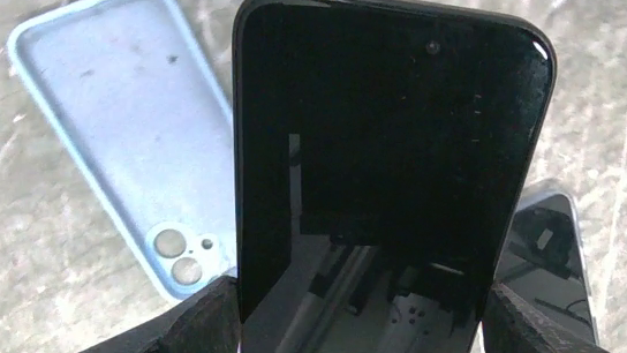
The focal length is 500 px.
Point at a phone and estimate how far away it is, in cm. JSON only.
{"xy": [392, 88], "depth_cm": 11.0}
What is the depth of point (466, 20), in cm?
10.3
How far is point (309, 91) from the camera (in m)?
0.111
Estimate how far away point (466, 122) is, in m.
0.113
